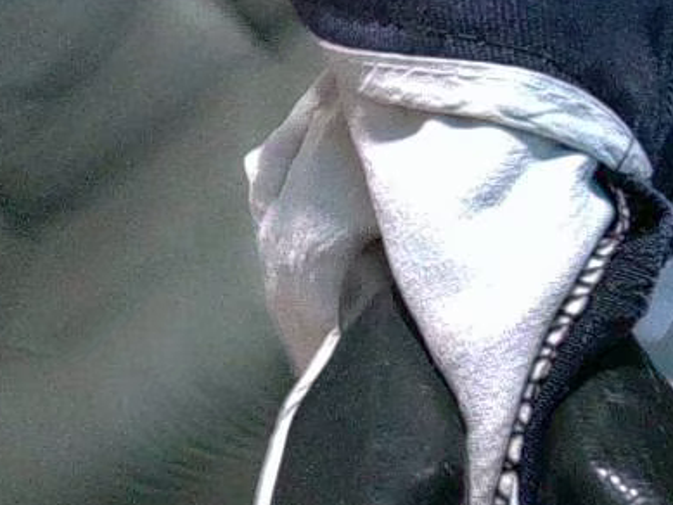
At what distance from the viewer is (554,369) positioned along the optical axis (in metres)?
0.063

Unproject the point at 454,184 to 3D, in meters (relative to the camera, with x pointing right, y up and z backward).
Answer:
(0.011, 0.007, -0.067)

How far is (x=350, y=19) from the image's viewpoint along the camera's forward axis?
8.1cm

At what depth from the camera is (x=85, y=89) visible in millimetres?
1006

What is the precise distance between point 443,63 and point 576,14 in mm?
15

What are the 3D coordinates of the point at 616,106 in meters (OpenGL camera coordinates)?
(0.030, 0.015, -0.071)

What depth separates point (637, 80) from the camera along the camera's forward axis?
0.242ft

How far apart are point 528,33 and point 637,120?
0.63 inches

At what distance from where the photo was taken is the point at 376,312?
72 millimetres

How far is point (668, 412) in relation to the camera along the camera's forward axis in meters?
0.061

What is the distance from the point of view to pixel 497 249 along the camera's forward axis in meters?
0.065

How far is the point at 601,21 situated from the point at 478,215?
0.027m

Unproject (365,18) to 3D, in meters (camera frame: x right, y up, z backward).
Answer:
(0.003, 0.027, -0.079)

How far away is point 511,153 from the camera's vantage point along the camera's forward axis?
6.5 centimetres

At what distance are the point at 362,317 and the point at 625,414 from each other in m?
0.027

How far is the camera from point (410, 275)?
69mm

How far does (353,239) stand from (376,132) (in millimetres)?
37
